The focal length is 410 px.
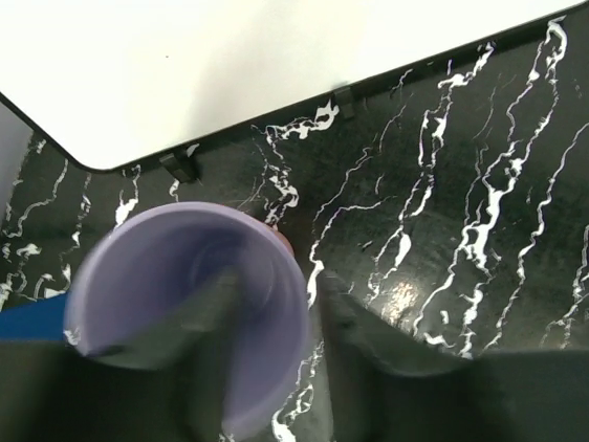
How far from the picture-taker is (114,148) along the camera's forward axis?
0.318 metres

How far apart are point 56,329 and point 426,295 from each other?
32.0 cm

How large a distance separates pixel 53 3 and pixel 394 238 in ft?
0.910

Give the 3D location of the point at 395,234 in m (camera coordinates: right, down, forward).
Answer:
(0.082, 0.011, 0.334)

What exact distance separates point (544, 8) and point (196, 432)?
34.6cm

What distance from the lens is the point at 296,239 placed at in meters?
0.343

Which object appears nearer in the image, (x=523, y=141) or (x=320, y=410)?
(x=523, y=141)

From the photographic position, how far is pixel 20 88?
0.855 feet

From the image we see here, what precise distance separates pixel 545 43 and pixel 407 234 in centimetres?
18.0

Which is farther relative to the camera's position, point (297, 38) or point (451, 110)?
point (451, 110)

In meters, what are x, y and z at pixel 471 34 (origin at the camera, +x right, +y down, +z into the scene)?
(0.127, -0.135, 0.297)

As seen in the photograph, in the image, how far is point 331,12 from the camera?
262mm

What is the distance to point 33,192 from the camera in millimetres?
370

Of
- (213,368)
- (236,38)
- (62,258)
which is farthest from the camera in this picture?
(62,258)

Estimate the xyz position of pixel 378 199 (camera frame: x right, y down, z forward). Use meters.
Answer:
(0.068, -0.017, 0.335)

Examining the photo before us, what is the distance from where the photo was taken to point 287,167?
0.343 metres

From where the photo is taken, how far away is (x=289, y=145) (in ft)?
1.123

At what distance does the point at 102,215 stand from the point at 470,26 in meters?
0.333

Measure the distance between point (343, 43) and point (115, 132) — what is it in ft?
0.587

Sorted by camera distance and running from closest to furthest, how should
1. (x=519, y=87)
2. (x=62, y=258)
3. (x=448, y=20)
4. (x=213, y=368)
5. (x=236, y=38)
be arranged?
(x=213, y=368), (x=236, y=38), (x=448, y=20), (x=519, y=87), (x=62, y=258)

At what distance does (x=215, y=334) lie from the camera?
10.0 centimetres

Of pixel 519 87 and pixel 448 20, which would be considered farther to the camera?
pixel 519 87

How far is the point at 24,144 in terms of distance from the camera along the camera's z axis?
0.370 m
